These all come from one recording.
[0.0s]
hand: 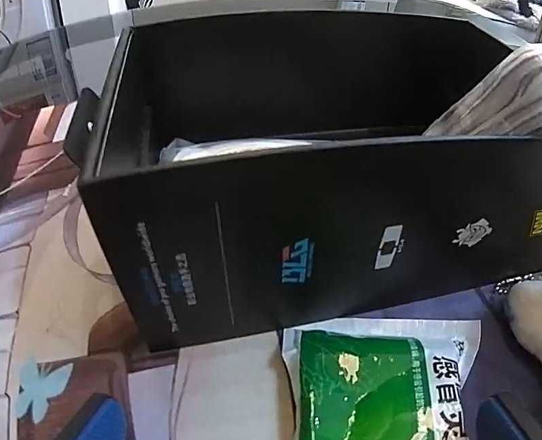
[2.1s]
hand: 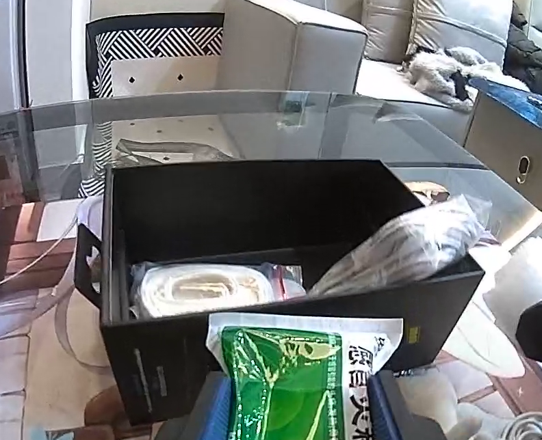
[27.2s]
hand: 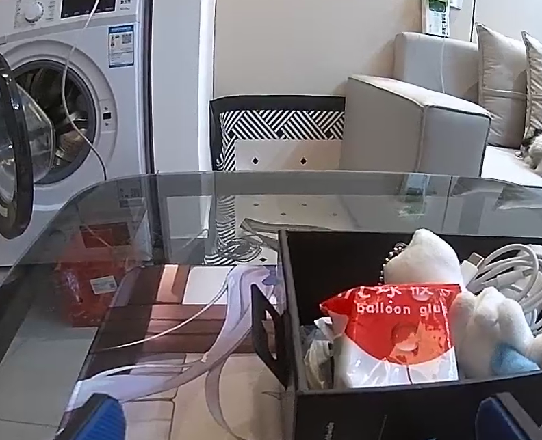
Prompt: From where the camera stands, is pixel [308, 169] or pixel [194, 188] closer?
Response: Pixel [194, 188].

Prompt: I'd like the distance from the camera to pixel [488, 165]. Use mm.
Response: Roughly 1083 millimeters.

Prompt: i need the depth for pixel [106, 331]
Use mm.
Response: It's about 258 millimeters away.

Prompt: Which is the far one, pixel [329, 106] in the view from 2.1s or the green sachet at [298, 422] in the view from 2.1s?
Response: It would be pixel [329, 106] in the view from 2.1s.

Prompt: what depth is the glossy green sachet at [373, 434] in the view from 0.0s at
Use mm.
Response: Roughly 104 millimeters.

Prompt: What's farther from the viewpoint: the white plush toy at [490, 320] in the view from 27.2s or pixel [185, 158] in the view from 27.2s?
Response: That would be pixel [185, 158] in the view from 27.2s.

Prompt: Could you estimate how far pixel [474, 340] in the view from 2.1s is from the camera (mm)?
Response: Roughly 249 millimeters.

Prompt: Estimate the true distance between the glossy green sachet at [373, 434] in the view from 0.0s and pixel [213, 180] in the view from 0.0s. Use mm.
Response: That's roughly 81 millimeters.

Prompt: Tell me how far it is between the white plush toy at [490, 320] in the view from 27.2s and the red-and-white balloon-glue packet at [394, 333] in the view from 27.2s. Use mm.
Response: About 43 millimeters apart.

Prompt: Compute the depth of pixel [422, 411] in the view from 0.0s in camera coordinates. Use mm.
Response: Depth: 105 millimeters.

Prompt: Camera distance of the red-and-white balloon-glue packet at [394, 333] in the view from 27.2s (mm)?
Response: Close to 150 millimeters.

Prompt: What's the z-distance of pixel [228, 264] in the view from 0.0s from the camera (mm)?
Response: Around 115 millimeters.

